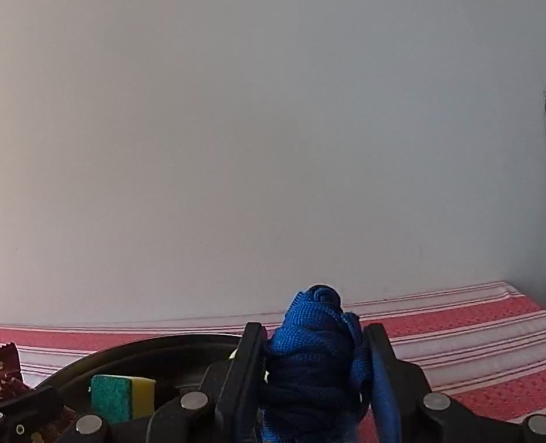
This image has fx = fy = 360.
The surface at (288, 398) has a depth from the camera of 9.8 cm.
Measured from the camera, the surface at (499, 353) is 31.3 cm away.
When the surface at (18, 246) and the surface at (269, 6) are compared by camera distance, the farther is the surface at (18, 246).
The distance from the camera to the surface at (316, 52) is 41.0 cm.
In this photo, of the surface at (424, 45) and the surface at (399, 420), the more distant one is the surface at (424, 45).
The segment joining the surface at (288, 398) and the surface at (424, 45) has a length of 45.9 cm.
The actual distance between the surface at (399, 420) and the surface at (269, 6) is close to 45.6 cm.
